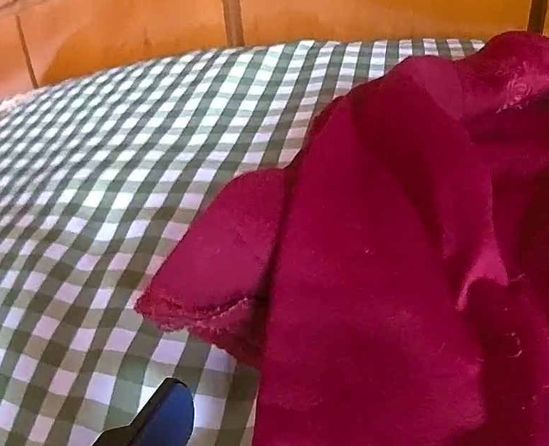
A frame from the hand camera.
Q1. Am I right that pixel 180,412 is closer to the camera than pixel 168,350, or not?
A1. Yes

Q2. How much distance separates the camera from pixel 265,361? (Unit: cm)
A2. 15.5

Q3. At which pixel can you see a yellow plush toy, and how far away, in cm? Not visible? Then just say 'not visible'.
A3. not visible

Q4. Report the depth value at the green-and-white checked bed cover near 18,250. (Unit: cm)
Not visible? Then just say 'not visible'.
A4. 27.8

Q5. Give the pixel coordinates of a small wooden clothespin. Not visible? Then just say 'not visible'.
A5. not visible

